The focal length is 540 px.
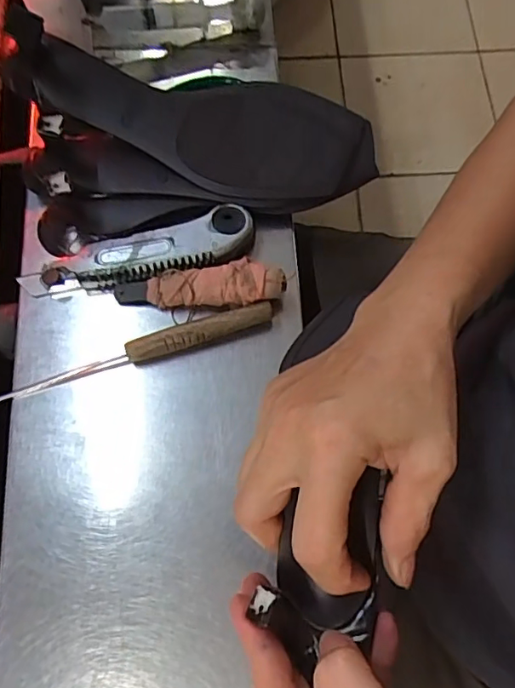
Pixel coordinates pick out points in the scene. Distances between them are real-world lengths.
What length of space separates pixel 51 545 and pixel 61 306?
0.528ft

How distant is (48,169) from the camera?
39.8 centimetres

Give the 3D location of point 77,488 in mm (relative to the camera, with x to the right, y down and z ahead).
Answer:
(-113, 92, 339)

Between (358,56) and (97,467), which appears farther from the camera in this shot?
(358,56)

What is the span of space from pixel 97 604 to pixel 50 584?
0.03 meters

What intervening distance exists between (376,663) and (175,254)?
10.88 inches

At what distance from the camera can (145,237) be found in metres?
0.39

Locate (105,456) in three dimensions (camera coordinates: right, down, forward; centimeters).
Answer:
(-9.8, 7.4, 35.0)

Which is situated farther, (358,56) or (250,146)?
(358,56)

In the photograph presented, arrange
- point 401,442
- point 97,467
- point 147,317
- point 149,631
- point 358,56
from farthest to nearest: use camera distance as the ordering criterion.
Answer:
point 358,56 → point 147,317 → point 97,467 → point 149,631 → point 401,442

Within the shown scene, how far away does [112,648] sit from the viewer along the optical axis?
305mm

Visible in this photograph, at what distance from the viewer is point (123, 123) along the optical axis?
1.315ft

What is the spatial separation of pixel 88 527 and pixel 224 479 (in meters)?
0.09

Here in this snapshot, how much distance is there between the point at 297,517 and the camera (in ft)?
0.69

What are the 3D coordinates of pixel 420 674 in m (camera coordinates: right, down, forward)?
(0.121, 0.245, 0.375)

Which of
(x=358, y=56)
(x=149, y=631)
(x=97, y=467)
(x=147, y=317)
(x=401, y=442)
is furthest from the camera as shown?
(x=358, y=56)

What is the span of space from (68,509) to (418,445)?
0.23m

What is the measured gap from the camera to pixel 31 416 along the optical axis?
35.7cm

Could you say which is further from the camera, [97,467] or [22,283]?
[22,283]

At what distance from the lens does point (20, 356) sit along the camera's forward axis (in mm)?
376

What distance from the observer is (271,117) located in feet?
1.34

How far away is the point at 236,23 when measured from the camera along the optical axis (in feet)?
1.56

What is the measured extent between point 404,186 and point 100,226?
1.18 metres
